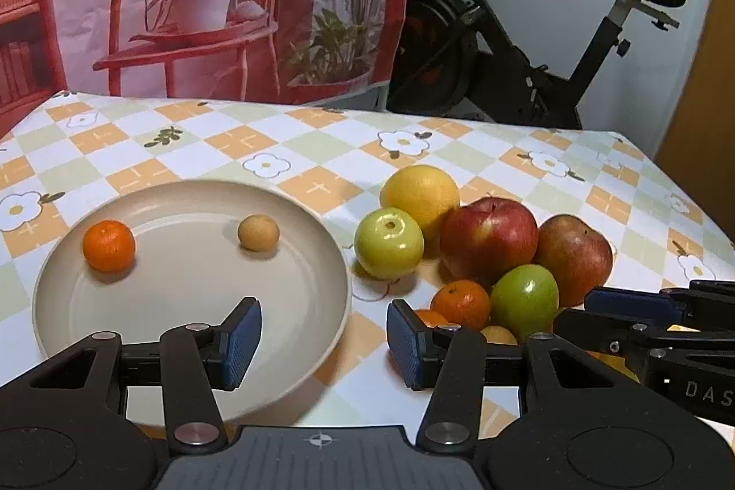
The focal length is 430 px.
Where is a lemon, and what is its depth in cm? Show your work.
Position in the image: (422, 191)
Opposite edges: (394, 173), (445, 215)
Apparent size = √((445 - 394)² + (215 - 173)²) = 66 px
Real size ≈ 4.9 cm
Distance = focal length · real size / apparent size = 430 · 4.9 / 66 = 31.9 cm
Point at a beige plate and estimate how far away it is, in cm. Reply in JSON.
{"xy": [192, 271], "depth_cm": 27.2}
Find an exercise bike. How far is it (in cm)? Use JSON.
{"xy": [442, 65], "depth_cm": 132.9}
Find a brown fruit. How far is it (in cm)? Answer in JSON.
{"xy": [574, 253], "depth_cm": 24.6}
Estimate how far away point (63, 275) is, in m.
0.240
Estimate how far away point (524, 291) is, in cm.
23.3
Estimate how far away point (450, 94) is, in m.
1.357
